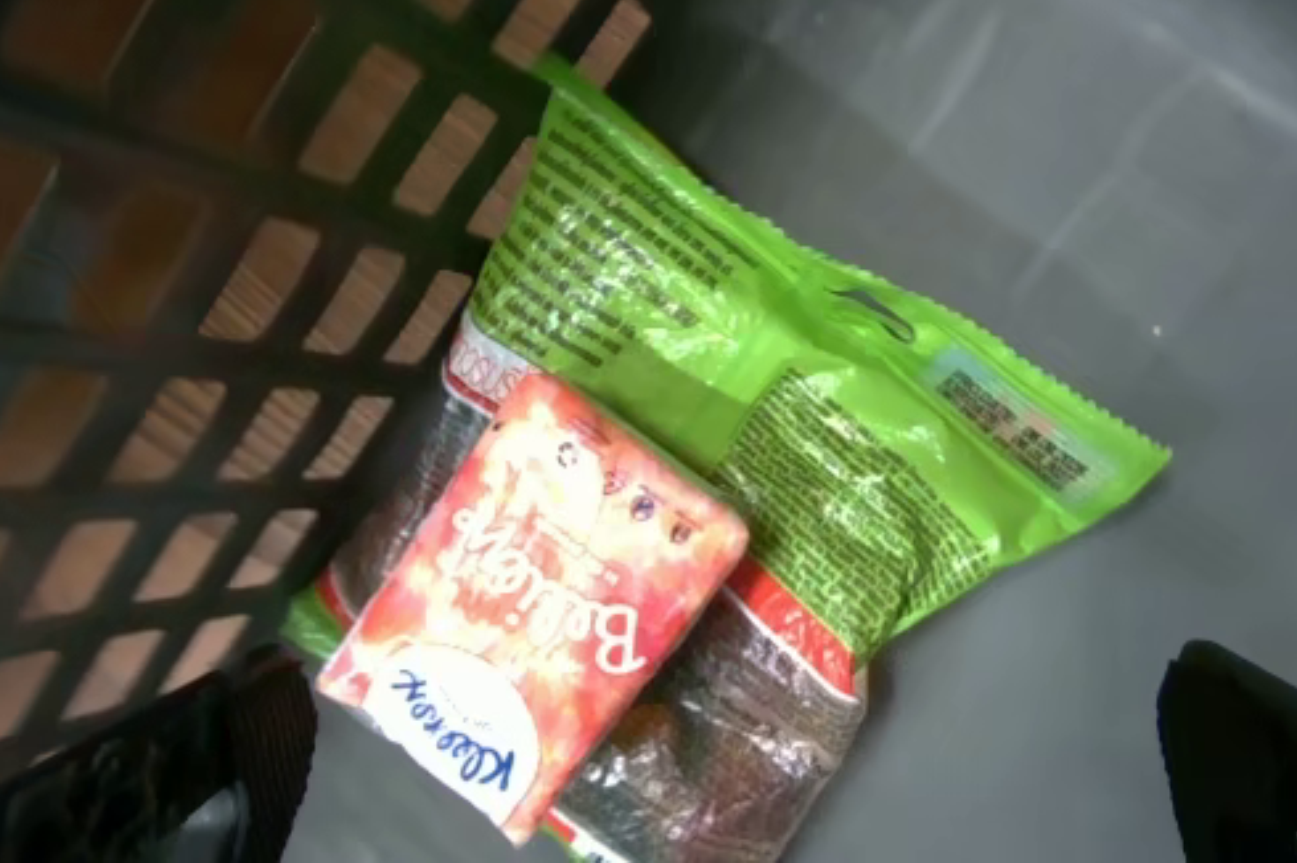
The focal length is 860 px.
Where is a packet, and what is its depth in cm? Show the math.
Position in the image: (575, 546)
Edge pixels: (418, 759), (644, 448)
Size in the image = √((644 − 418)² + (759 − 448)²) = 384 px
True size ≈ 7.1 cm
Depth = focal length × true size / size in the image = 860 × 7.1 / 384 = 15.9 cm
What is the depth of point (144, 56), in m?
0.12
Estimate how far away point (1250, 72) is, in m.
0.17
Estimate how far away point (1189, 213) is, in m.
0.18
